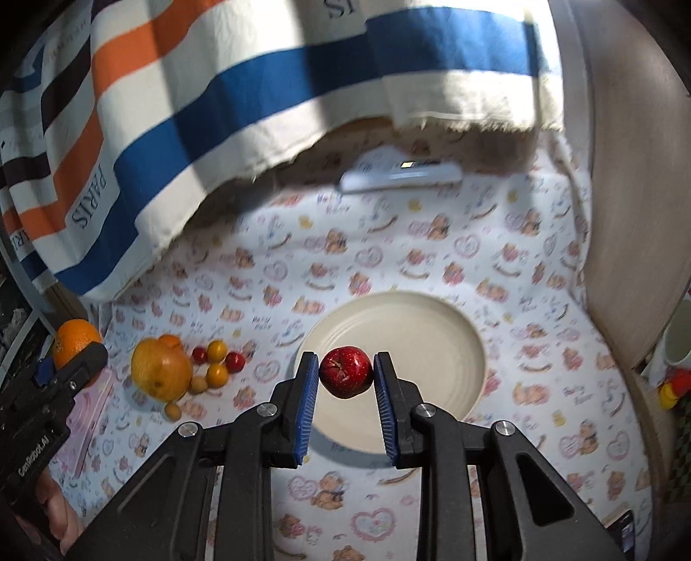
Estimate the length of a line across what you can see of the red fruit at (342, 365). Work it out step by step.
Actual size ≈ 2.4 cm
Endpoints: (335, 349), (356, 395)
Apparent size = √((356 - 335)² + (395 - 349)²) = 51 px
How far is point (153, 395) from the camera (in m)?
0.238
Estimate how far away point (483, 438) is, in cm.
6.5
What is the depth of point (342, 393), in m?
0.116
